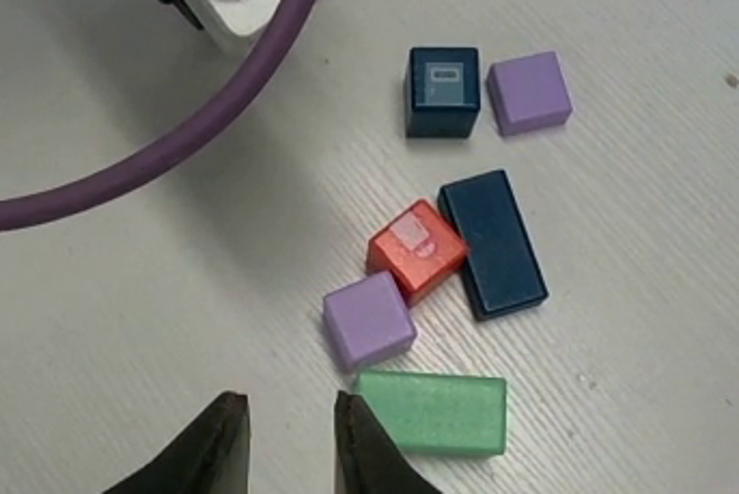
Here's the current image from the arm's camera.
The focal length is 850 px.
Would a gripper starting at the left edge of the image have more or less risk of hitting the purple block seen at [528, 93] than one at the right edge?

less

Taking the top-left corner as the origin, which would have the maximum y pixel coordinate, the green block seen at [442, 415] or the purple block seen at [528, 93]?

the green block

